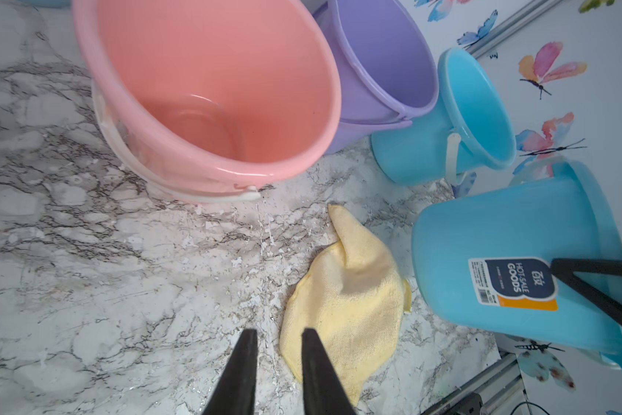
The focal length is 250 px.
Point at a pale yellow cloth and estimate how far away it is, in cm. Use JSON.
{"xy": [344, 298], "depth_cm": 34.6}
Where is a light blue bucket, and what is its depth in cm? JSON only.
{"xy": [512, 233], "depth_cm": 25.8}
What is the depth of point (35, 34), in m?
0.30
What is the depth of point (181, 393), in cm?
27.6
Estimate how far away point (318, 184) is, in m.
0.45
